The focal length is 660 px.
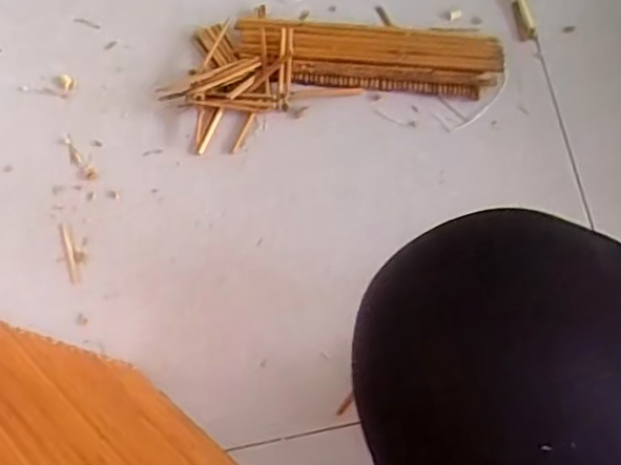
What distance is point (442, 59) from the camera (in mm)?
668

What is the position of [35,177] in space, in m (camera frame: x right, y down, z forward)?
(-0.279, -0.055, 0.675)

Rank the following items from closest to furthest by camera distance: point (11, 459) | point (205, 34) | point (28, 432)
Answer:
point (11, 459)
point (28, 432)
point (205, 34)

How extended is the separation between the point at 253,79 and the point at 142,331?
275 mm

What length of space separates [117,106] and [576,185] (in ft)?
1.527

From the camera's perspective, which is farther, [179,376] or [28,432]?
[179,376]

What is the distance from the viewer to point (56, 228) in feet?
2.189

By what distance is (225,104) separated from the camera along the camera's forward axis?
0.673 meters

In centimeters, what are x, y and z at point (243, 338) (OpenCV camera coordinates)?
(-6.5, 10.3, 64.6)

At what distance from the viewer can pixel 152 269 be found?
2.167 feet

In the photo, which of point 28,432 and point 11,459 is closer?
point 11,459

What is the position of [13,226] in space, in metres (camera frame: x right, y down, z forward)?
(-0.298, -0.006, 0.666)

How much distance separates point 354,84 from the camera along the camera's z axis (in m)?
0.673

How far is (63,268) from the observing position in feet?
2.166

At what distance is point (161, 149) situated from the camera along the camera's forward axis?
2.220ft

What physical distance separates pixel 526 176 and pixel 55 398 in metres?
0.461

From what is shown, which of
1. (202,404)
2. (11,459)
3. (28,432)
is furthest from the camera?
(202,404)

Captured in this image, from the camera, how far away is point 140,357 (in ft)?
2.101

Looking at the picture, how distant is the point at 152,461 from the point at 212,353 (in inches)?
8.27

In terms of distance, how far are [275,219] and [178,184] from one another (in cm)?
10.6

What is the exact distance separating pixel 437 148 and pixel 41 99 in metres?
0.413

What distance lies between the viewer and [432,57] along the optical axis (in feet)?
2.198
